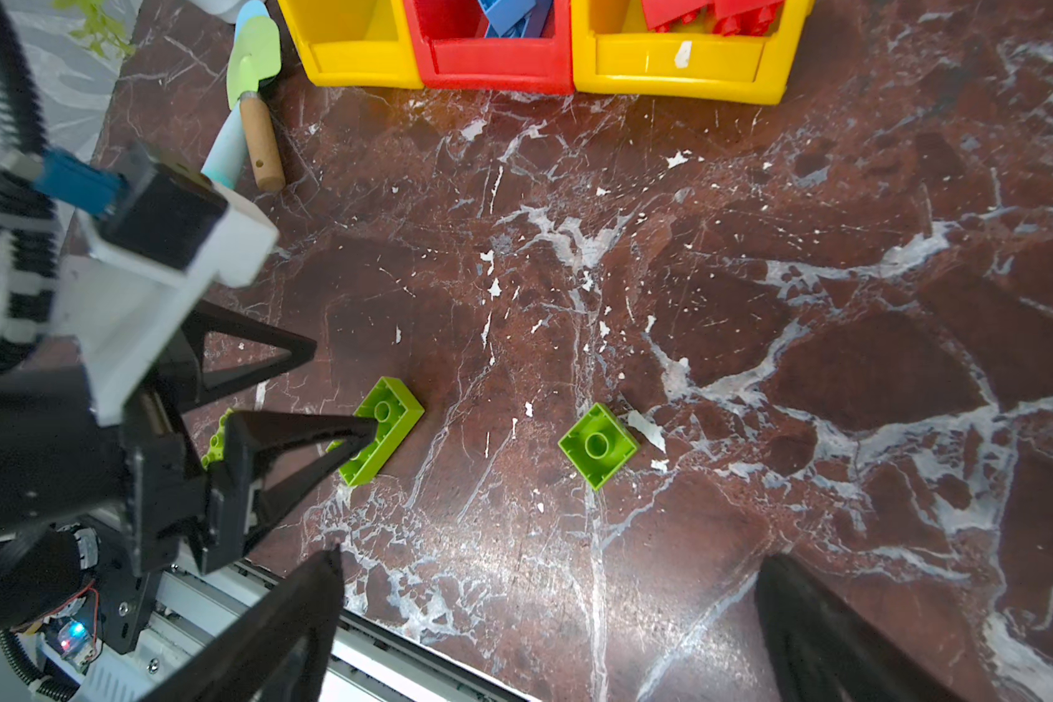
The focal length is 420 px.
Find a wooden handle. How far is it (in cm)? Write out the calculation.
Pixel: (257, 123)
Opposite edges: (249, 92), (272, 191)
Span in the image = √((272 − 249)² + (191 − 92)²) = 102 px
True span ≈ 9.1 cm
Distance = focal length × true span ÷ span in the image = 420 × 9.1 ÷ 102 = 37.5 cm
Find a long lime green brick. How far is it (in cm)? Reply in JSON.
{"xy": [390, 404], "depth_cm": 28.3}
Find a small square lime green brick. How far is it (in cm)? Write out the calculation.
Pixel: (598, 443)
Opposite edges: (576, 467), (620, 423)
Span in the image = √((620 − 576)² + (467 − 423)²) = 62 px
True span ≈ 3.4 cm
Distance = focal length × true span ÷ span in the image = 420 × 3.4 ÷ 62 = 23.0 cm
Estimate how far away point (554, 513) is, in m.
0.254
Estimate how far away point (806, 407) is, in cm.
22.0
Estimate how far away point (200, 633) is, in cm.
32.9
